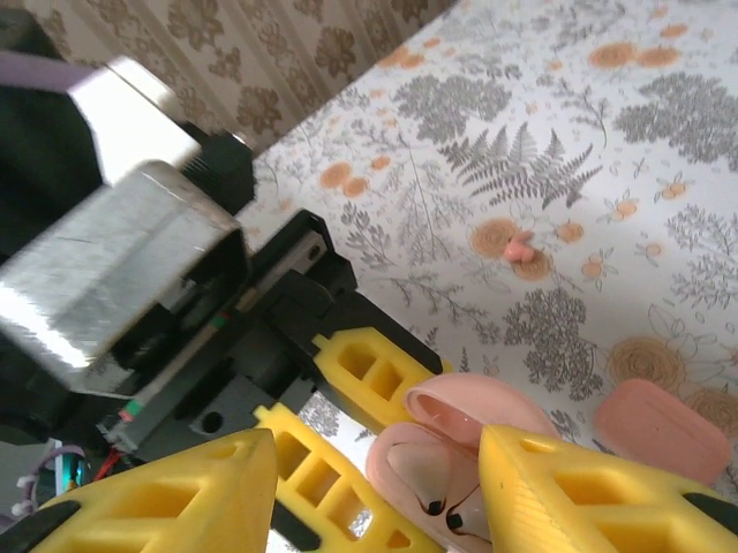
Along the camera's viewing axis, the case at pixel <391, 457> is 11.7 cm out.
Along the camera's viewing axis, the spot at pixel <630, 17> is 46.0 cm out.
The estimated depth of the spot at pixel <54, 316> from the camera is 7.6 cm.
The camera is separated from the spot at pixel <482, 100> by 48.2 cm.
The depth of the spot at pixel <640, 376> is 27.1 cm.
The spot at pixel <265, 340> lies at a distance from the case at pixel <391, 457> of about 5.6 cm.
Of the spot at pixel <270, 340> and the spot at pixel <234, 510>, the camera is farther from the spot at pixel <270, 340>.
In the real scene, the spot at pixel <482, 100> and the spot at pixel <630, 17> are separated by 16.9 cm, point to point.
